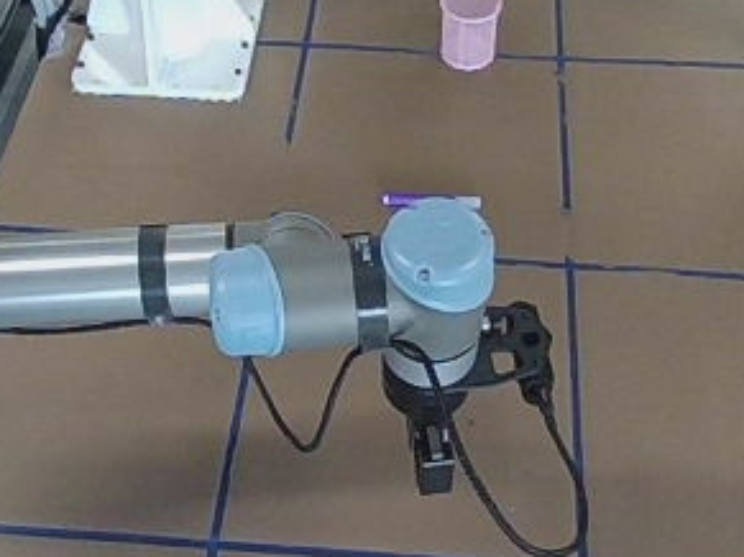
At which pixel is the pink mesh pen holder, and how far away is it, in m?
(469, 29), 1.417 m
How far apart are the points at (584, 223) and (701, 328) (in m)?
0.211
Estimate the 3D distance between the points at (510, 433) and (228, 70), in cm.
71.0
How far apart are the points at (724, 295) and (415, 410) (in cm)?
61.7
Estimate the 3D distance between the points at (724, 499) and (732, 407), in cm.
12.0
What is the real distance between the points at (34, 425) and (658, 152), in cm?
91.2
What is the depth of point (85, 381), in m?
1.143
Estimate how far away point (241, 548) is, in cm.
102.5
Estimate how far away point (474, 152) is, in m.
1.355
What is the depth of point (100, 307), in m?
0.743
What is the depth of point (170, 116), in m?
1.396
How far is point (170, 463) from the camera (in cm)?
108.1
